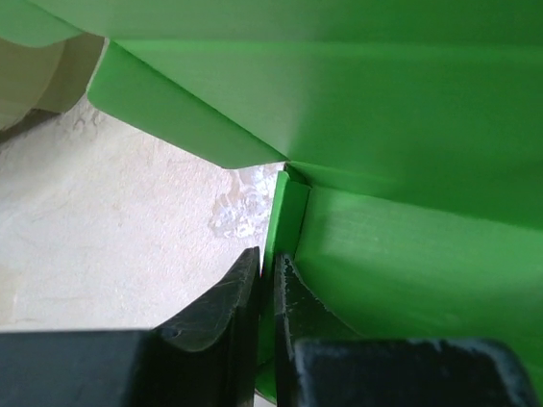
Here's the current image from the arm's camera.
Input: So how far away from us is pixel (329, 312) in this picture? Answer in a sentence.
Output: The distance from the camera to pixel (329, 312) is 9 cm.
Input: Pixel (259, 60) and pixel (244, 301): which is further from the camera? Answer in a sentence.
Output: Of pixel (259, 60) and pixel (244, 301), the one sitting further away is pixel (244, 301).
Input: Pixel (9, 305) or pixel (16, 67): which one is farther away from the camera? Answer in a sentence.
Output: Of the two, pixel (9, 305) and pixel (16, 67), the farther is pixel (9, 305).
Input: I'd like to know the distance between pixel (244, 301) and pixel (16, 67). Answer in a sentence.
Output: The distance separating pixel (244, 301) and pixel (16, 67) is roughly 21 cm.
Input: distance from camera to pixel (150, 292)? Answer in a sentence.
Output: Pixel (150, 292) has a depth from the camera of 21 cm.
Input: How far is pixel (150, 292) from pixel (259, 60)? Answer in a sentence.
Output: Measured point to point, pixel (150, 292) and pixel (259, 60) are 17 cm apart.
